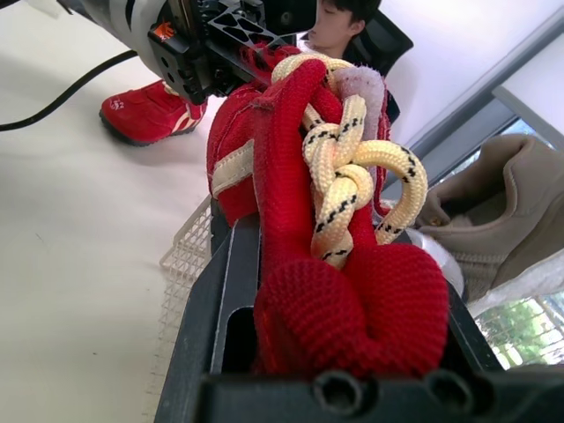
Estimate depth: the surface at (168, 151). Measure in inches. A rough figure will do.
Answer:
around 16 in
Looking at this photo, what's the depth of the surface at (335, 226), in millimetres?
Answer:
around 64 mm
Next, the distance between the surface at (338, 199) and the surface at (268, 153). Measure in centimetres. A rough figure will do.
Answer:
around 2 cm
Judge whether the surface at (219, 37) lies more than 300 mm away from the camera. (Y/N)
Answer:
N
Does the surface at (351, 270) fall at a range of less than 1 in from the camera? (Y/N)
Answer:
N
